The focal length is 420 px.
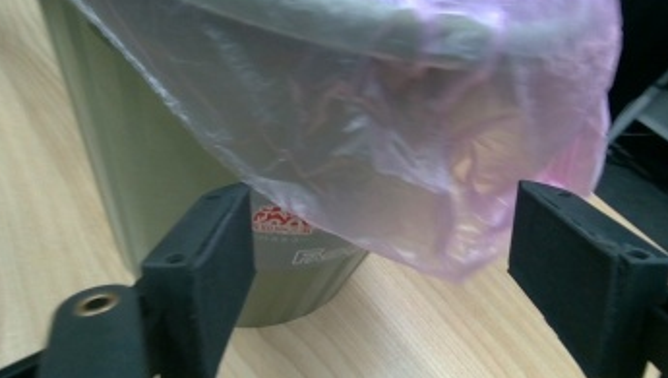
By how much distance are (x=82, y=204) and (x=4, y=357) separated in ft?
0.301

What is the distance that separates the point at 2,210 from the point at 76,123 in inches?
3.23

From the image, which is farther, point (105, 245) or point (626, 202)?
point (626, 202)

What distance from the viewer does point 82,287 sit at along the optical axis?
0.226 meters

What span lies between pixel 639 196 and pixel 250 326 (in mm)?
2000

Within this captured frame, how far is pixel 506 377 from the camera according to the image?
0.261m

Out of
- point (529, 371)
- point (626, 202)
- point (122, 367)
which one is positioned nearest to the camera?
point (122, 367)

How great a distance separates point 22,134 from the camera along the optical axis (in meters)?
0.283

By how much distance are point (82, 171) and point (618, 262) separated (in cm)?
29.6

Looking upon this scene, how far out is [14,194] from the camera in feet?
0.827

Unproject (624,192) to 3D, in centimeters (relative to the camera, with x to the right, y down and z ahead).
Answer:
(121.8, 1.6, 171.6)

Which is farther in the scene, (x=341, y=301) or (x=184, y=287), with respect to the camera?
(x=341, y=301)

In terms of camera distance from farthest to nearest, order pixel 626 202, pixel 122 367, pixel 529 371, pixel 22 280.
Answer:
1. pixel 626 202
2. pixel 529 371
3. pixel 22 280
4. pixel 122 367

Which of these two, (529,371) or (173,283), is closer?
(173,283)

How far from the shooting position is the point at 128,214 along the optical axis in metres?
0.184

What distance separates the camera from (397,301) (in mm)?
277

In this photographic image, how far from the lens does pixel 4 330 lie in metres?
0.204

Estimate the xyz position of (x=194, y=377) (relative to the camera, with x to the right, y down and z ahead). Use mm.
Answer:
(-24, 32, 73)

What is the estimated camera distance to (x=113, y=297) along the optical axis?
0.216ft

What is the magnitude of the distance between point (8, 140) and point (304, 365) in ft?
0.780

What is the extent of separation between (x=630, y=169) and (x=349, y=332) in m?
2.099

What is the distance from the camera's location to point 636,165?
185.3 cm

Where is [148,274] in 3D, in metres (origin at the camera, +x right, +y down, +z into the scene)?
(-0.030, 0.014, 0.068)
